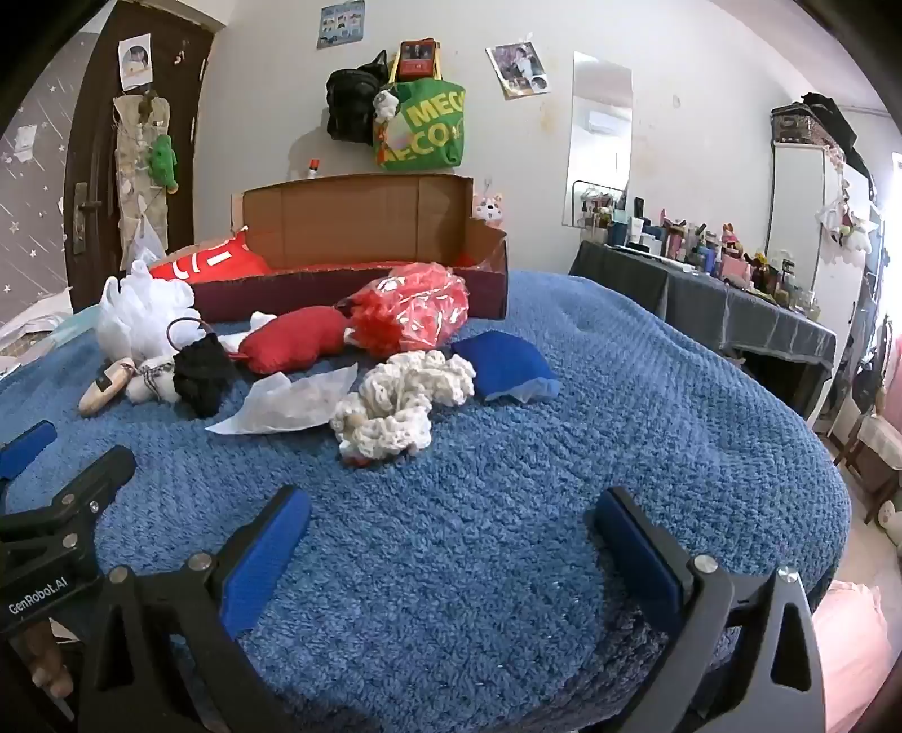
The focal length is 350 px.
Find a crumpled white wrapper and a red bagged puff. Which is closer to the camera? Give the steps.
Crumpled white wrapper: pixel (288, 406), depth ≈ 13.7 cm
Red bagged puff: pixel (412, 308), depth ≈ 17.8 cm
Depths: 13.7 < 17.8
Answer: crumpled white wrapper
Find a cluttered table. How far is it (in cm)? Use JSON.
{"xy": [722, 271], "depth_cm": 106.6}
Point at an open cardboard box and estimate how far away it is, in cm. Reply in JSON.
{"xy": [361, 226], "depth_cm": 45.4}
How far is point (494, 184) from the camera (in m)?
1.204
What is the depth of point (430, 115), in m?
0.930
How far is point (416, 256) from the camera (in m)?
0.484
